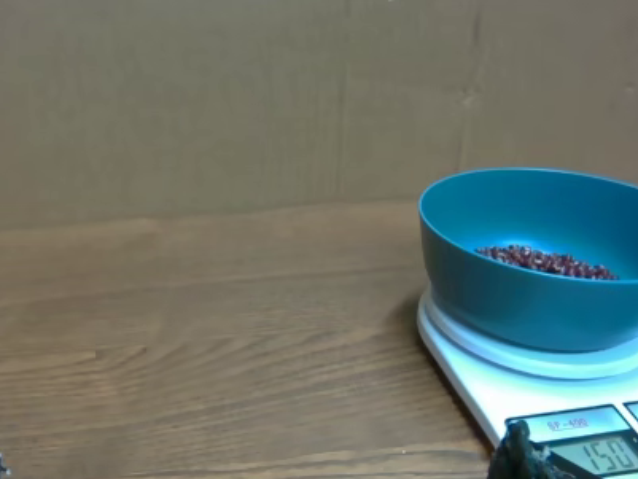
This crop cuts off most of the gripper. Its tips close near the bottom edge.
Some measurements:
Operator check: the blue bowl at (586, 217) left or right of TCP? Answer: Right.
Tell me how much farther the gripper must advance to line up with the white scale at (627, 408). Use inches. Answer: Around 6.3 inches.
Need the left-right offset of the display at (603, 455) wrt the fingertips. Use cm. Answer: 18.6 centimetres to the right.
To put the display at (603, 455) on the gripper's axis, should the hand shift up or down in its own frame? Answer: Down.
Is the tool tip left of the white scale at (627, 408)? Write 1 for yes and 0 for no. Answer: 1
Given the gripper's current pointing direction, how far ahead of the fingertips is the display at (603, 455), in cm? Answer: Around 13.0 centimetres.
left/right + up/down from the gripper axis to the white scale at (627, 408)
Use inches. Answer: 8.5 inches to the right / 4.9 inches down.
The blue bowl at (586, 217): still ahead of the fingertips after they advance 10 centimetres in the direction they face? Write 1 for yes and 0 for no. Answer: 1
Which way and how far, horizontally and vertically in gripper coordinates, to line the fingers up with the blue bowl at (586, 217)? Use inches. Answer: 9.9 inches to the right / 2.2 inches down.
